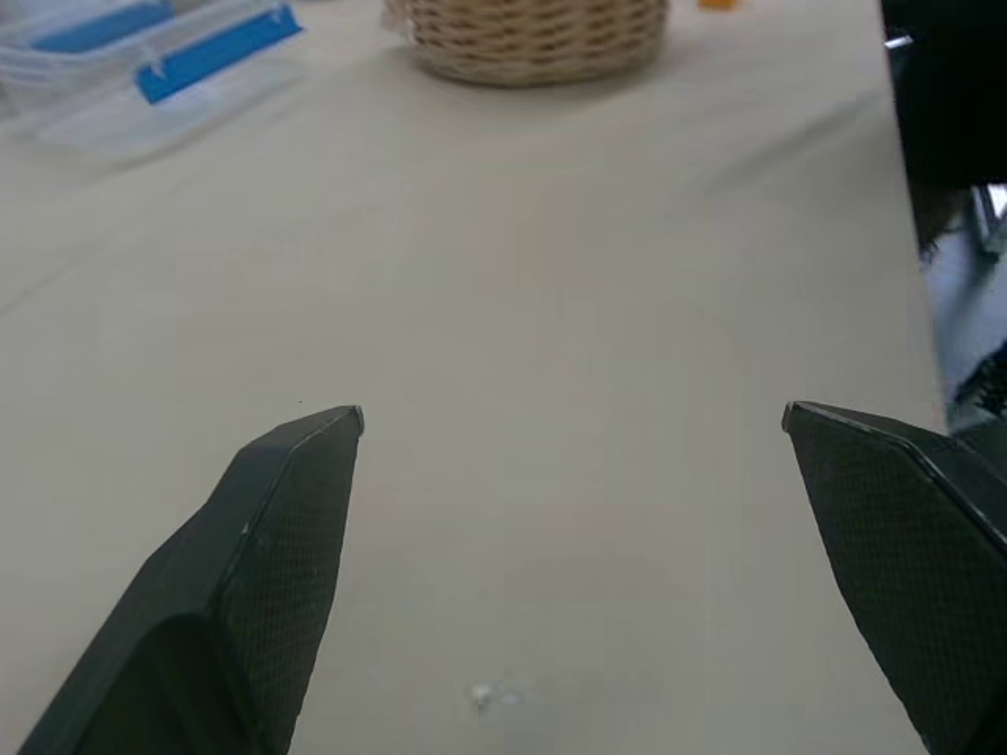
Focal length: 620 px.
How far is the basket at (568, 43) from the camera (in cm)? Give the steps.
True size ≈ 16.9 cm
Opposite edges: (413, 43), (661, 43)
Size in pixels = 661 - 413 = 248 px
Distance from the camera = focal length · true size / size in pixels = 620 · 16.9 / 248 = 42.2 cm
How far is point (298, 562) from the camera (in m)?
0.073
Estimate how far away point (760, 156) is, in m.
0.350
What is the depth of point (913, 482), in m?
0.071
